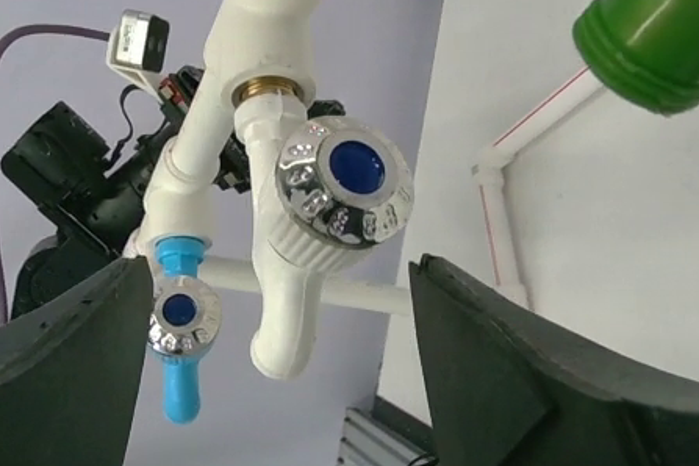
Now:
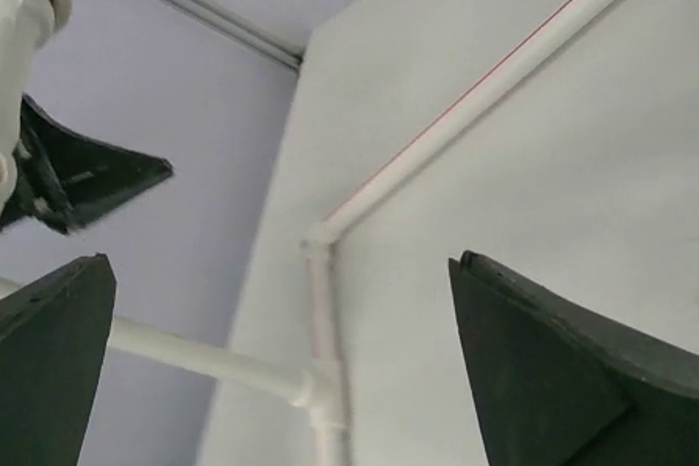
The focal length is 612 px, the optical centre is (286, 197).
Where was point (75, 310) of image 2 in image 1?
on the gripper
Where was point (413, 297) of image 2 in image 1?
[600, 230]
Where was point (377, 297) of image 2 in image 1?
[559, 227]
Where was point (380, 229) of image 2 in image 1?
[557, 155]
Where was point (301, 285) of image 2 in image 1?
[471, 207]
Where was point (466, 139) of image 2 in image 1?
hidden
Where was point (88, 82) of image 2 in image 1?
hidden
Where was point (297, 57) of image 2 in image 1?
out of view
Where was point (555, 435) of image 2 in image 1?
on the gripper
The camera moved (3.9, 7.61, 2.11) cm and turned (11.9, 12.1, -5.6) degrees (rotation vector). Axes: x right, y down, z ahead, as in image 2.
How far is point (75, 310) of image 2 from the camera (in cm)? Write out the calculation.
Match in image 1: it moves with the camera, so can't triangulate
Depth by eye ≈ 12.3 cm
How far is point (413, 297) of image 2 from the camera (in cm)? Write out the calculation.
Match in image 1: (600, 230)
Lens distortion: small
With the camera's turn undone = (600, 230) rotated by (-11.9, -12.1, 5.6) degrees = (448, 377)
Parallax in y = 377 - 297 = 80 px
Pixels from centre = 377 - 197 = 180 px
Depth = (focal length * move down - pixels from centre * move ahead) / parallax = (612 * 7.61 - 180 * 2.11) / 80 = (4657.32 - 379.8) / 80 = 4277.52 / 80 = 53.5 cm
